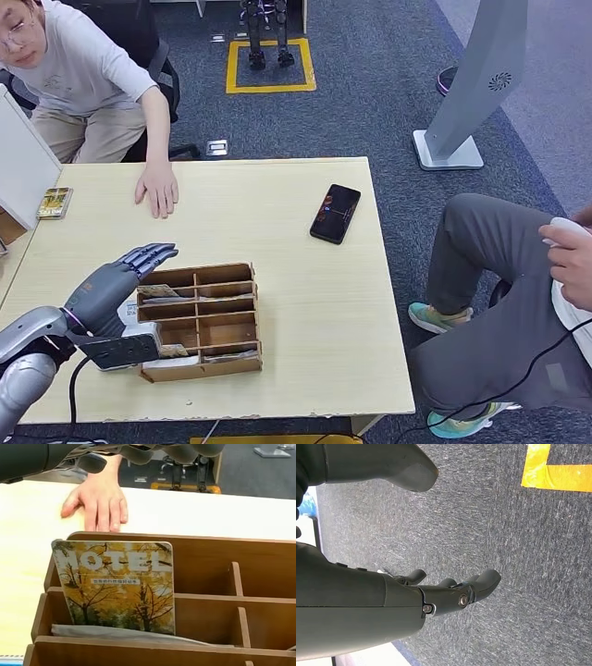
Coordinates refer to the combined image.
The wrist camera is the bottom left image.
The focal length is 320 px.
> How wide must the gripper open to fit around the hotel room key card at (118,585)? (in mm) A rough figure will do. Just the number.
49
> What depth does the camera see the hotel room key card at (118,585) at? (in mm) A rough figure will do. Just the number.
137
